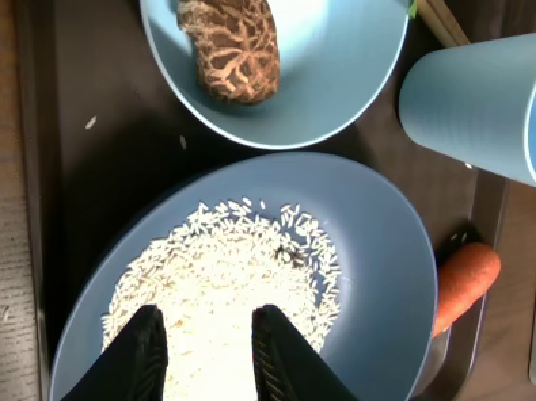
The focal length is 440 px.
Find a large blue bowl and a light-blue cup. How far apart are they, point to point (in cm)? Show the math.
Large blue bowl: at (376, 344), depth ≈ 26.2 cm
Light-blue cup: at (514, 102), depth ≈ 18.5 cm
Offset across the image ≈ 13.6 cm
Depth offset = 26.2 − 18.5 = 7.7 cm
Distance = √(offset across the image² + depth offset²) = √(13.6² + 7.7²) = 15.6 cm
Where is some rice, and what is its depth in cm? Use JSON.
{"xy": [238, 260], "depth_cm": 23.9}
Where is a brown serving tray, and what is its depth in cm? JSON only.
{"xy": [105, 170], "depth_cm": 20.4}
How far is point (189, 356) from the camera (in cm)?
24.0
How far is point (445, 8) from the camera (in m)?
0.26
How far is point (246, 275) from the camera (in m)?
0.24
